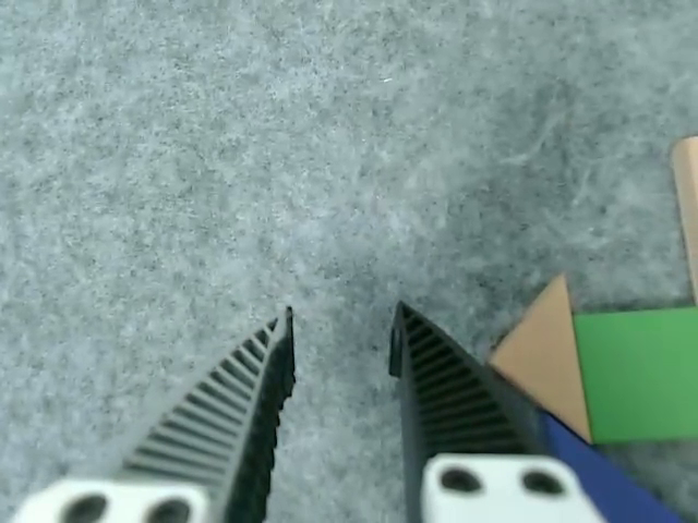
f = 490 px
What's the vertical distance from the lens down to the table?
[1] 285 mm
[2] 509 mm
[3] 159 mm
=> [3]
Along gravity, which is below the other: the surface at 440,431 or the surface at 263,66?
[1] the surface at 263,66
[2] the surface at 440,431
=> [1]
